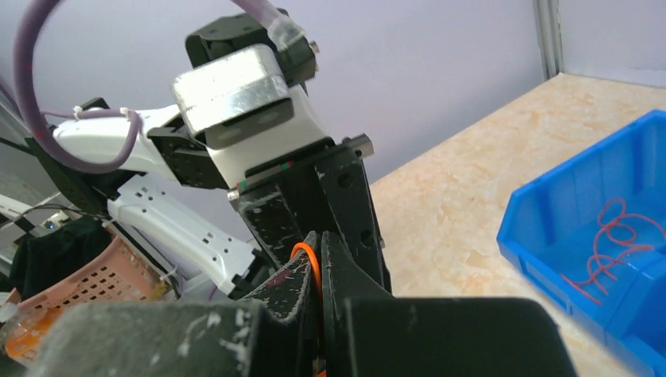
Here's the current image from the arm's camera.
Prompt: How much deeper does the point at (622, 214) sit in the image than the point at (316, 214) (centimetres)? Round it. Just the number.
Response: 23

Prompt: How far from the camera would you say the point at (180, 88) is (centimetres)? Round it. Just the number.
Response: 14

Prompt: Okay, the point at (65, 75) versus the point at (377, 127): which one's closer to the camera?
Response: point at (65, 75)

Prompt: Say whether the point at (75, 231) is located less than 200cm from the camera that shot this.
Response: Yes

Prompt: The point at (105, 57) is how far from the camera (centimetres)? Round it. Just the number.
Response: 59

